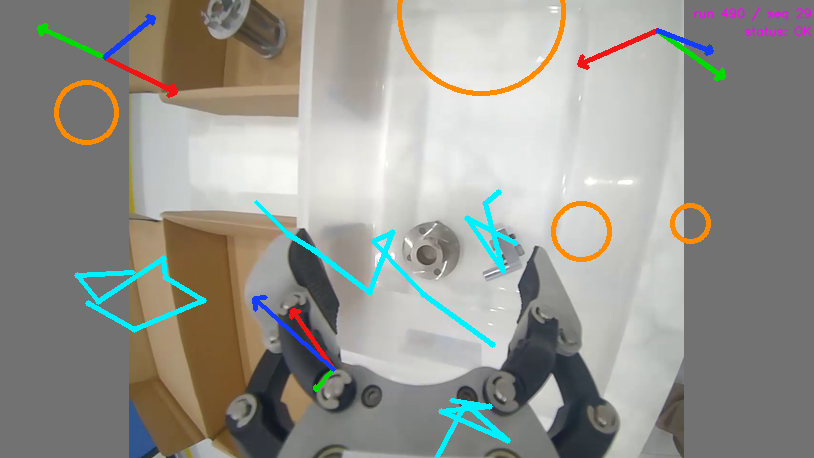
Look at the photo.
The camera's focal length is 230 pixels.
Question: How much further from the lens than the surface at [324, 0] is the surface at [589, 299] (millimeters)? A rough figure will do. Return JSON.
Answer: {"value_mm": 51}

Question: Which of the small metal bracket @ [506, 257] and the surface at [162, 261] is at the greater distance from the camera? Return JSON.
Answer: {"value": "surface at [162, 261]"}

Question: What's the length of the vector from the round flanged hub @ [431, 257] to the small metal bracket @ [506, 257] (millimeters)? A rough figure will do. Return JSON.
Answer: {"value_mm": 63}

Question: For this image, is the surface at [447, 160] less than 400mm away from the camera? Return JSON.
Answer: {"value": true}

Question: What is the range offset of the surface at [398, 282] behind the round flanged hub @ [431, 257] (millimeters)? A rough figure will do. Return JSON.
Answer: {"value_mm": 32}

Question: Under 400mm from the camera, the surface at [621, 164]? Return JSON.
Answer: {"value": true}

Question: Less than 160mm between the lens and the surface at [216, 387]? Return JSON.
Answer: {"value": false}

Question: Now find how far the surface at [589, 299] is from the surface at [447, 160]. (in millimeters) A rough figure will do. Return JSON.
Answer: {"value_mm": 177}

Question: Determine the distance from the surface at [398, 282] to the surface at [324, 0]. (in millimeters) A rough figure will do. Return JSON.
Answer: {"value_mm": 225}

